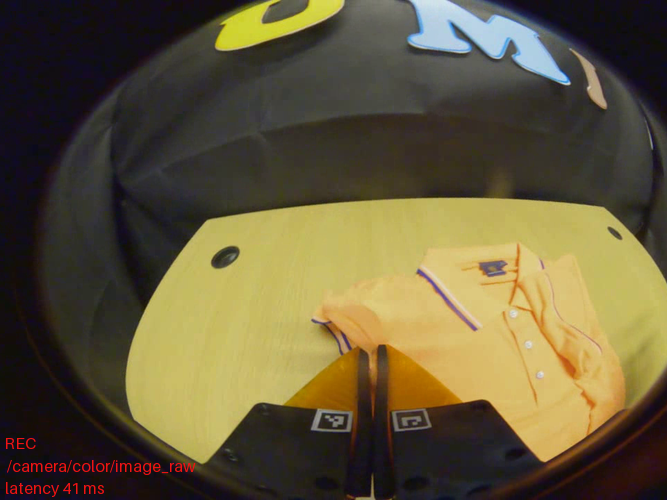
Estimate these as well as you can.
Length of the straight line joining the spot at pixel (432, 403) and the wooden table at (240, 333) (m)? 0.239m
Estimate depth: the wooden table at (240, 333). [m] 0.240m
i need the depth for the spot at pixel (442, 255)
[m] 0.282m
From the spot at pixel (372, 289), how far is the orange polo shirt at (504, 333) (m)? 0.165m
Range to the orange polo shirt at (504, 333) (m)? 0.168m
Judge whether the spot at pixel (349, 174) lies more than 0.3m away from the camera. Yes
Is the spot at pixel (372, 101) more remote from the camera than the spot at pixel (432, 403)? Yes
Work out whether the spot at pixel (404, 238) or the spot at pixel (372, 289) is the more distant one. The spot at pixel (404, 238)
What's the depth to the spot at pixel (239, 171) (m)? 0.433m
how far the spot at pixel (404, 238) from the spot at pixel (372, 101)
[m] 0.292m
